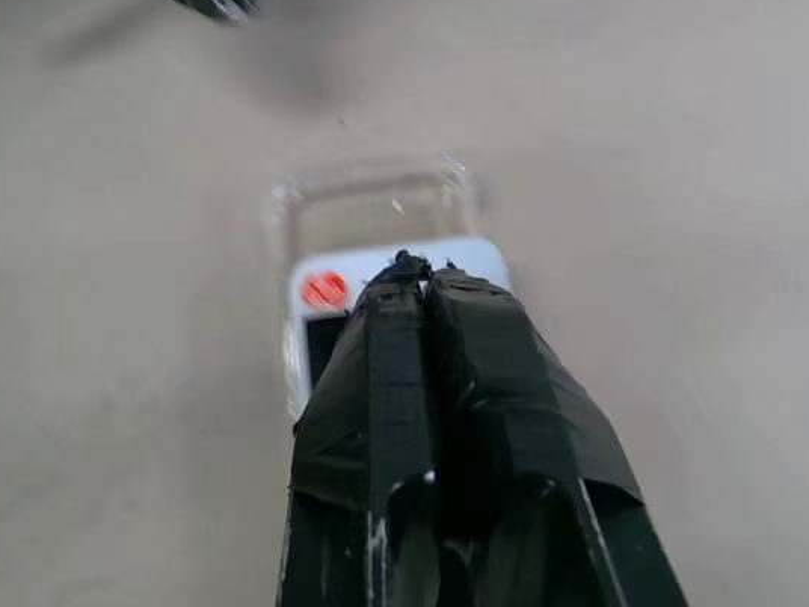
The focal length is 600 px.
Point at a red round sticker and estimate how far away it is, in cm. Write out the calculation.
Location: (326, 289)
Opposite edges: (302, 287), (347, 291)
Span in the image = sqrt((347 - 302)^2 + (291 - 287)^2) = 45 px
Actual span ≈ 1.2 cm
Depth = focal length * actual span / span in the image = 600 * 1.2 / 45 = 16.0 cm
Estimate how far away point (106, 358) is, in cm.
15.9
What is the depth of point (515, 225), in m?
0.161
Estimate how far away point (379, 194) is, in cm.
16.8
